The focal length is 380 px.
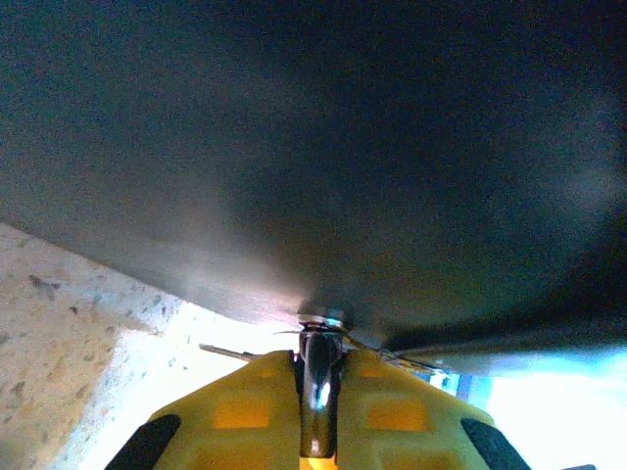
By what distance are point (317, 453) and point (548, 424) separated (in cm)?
69.9

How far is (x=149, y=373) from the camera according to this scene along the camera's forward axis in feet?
0.326

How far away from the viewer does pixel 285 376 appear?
77 millimetres

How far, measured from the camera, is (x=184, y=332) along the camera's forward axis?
0.381 ft

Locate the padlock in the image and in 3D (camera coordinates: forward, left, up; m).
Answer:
(318, 396), at (0.065, -0.001, -0.027)

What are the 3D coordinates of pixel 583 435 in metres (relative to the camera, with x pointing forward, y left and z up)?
(0.582, -0.416, -0.310)

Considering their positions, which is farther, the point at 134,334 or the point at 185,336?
the point at 185,336

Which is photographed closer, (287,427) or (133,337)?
(287,427)

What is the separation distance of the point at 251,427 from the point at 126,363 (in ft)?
0.142

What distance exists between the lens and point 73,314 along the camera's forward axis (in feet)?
0.223

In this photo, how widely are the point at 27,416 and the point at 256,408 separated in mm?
37

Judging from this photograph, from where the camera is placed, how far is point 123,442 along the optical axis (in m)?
0.094

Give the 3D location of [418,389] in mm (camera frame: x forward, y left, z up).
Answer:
(72, -20, -29)

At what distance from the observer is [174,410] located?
64 millimetres

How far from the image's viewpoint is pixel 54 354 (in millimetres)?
65

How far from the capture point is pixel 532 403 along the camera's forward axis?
1.974ft

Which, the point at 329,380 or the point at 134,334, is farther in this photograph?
the point at 134,334
